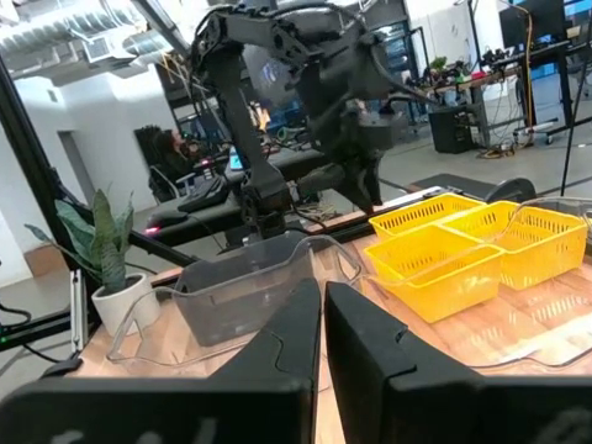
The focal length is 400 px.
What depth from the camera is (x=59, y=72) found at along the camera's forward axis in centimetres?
441.2

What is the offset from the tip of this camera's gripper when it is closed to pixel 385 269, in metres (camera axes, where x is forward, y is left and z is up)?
(0.392, -0.103, -0.040)

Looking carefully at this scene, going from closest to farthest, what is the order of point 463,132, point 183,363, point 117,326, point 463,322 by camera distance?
point 463,322 → point 183,363 → point 117,326 → point 463,132

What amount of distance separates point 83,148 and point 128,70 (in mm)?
1045

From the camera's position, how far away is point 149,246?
2.661ft

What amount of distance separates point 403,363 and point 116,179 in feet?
16.757

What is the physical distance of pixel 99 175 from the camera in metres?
4.639

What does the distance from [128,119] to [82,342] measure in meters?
4.501

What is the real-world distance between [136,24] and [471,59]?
3431 millimetres

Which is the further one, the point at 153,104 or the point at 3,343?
the point at 153,104

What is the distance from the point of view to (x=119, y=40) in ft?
14.303

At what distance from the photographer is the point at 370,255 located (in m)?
0.545

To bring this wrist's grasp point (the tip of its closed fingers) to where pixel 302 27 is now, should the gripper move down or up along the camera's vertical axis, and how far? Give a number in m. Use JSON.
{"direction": "up", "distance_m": 0.255}

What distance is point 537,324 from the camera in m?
0.396

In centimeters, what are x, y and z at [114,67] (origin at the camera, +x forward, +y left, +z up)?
(448.6, 207.1, 176.1)

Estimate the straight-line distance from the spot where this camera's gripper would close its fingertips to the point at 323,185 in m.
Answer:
0.398

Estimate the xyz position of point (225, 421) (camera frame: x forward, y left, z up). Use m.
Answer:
(0.035, 0.006, -0.018)

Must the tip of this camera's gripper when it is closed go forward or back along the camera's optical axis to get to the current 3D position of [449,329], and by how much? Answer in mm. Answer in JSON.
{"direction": "forward", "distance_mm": 317}

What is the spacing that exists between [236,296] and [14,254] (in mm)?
4496

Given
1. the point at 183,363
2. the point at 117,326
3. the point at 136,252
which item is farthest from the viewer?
the point at 136,252

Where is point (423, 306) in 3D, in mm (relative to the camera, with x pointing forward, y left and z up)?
(439, -140, -93)

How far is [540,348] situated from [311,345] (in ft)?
1.248

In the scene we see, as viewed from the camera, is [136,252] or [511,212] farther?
[136,252]

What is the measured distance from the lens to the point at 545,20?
3.604 metres

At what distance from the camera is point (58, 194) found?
70.3cm

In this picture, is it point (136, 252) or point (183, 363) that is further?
point (136, 252)

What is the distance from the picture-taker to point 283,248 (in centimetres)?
64.7
